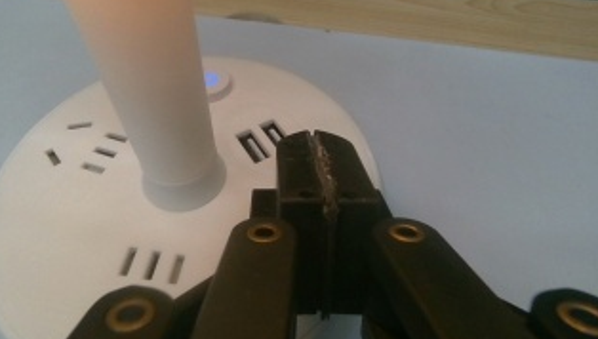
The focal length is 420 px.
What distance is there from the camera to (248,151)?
128mm

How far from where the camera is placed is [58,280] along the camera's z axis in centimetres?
10.1

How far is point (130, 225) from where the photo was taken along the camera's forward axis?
0.362 feet

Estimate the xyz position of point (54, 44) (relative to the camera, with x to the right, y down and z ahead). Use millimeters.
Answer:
(-127, -65, 203)

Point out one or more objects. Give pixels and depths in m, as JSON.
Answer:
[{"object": "lamp stem", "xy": [143, 61], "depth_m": 0.075}, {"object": "small blue light", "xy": [216, 80], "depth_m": 0.143}]

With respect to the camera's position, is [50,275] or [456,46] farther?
[456,46]

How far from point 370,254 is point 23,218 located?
96mm

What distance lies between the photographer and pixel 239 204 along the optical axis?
0.379 feet

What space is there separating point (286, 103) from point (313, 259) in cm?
7.4

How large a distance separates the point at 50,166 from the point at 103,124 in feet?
0.069

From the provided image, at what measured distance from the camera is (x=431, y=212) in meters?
0.154

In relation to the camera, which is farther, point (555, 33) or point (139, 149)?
point (555, 33)

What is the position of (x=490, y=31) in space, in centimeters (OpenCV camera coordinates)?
(11.8, -8.6, 26.0)

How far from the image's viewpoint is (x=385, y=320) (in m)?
0.074

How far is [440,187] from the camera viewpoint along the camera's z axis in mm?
160

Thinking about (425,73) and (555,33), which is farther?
(555,33)

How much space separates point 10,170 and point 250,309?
0.105m

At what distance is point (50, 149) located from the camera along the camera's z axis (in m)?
0.124
